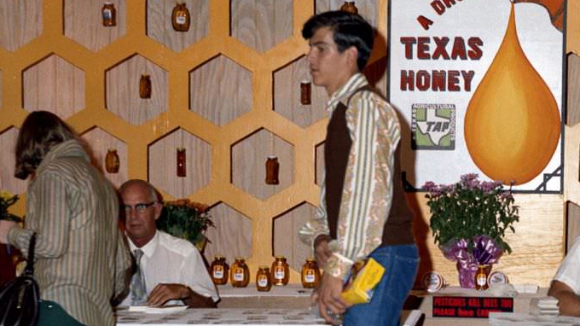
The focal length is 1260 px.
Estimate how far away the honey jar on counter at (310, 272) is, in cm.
619.5
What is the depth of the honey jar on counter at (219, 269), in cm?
635.9
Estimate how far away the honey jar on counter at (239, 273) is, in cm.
619.1
